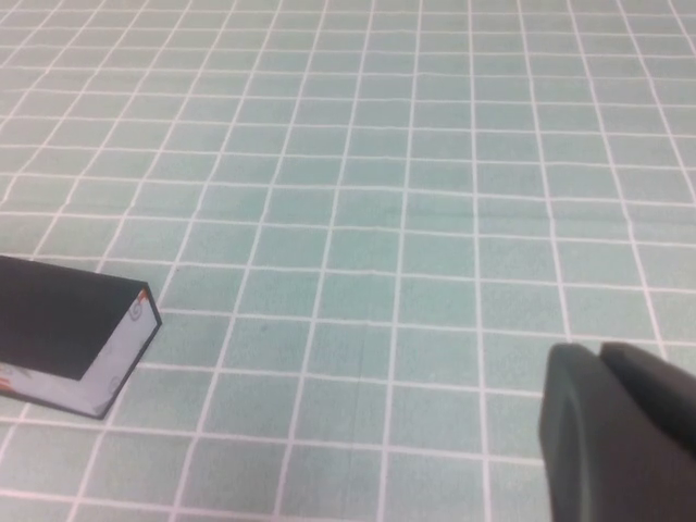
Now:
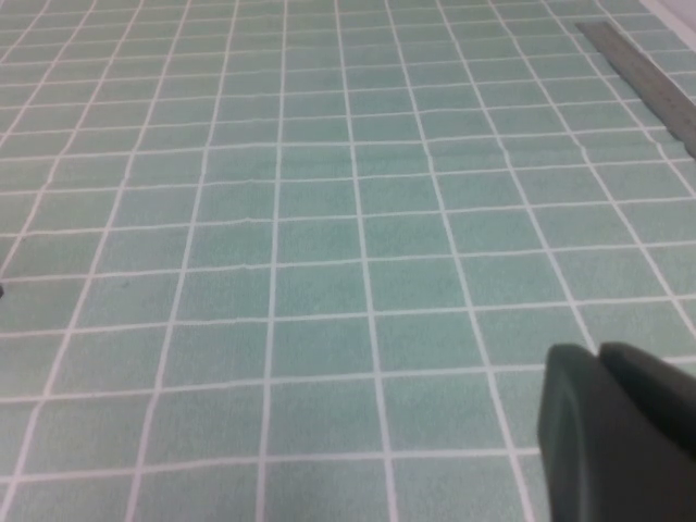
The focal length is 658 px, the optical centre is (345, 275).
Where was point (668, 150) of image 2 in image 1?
out of view
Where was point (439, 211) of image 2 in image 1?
[556, 283]
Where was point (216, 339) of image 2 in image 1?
[342, 397]
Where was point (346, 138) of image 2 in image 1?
[470, 188]
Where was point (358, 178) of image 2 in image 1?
[479, 236]
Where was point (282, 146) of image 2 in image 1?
[408, 191]
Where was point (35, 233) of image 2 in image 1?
[187, 264]
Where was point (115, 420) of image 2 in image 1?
[256, 466]
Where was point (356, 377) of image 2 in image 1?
[465, 456]
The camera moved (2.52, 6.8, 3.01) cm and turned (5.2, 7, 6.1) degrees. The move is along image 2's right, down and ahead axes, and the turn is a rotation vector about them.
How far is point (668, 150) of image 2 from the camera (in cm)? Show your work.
In image 1: out of view, so can't triangulate
Estimated depth ≈ 42.4 cm
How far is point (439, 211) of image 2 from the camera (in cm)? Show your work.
In image 1: (556, 283)
Lens distortion: small
With the camera's turn undone = (556, 283) rotated by (-5.2, -7, -6.1) degrees = (474, 324)
Parallax in y = 324 - 211 = 113 px
Pixels from centre = 324 - 275 = 49 px
Depth = (focal length · move down - pixels from centre · move ahead) / parallax = (658 · 6.8 - 49 · 3.01) / 113 = (4474.4 - 147.49) / 113 = 4326.91 / 113 = 38.3 cm
